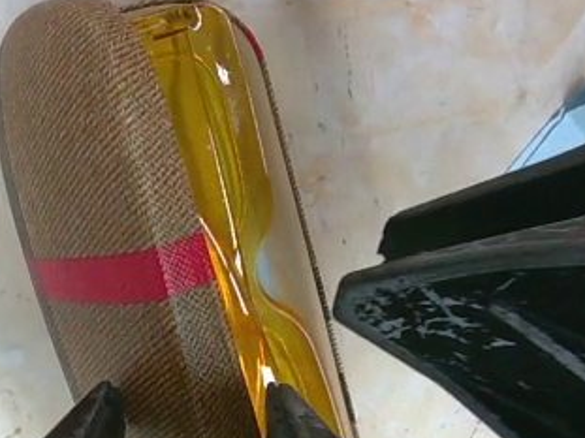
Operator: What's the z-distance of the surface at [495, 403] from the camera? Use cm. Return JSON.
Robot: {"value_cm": 14.7}
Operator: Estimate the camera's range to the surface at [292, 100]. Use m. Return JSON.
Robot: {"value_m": 0.225}
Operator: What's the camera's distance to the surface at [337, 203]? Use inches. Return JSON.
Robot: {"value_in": 9.3}
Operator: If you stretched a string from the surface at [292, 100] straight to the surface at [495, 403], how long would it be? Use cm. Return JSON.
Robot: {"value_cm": 11.3}
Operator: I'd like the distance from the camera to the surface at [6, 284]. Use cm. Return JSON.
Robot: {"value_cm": 18.8}
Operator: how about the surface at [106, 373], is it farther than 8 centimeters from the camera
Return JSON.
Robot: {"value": true}
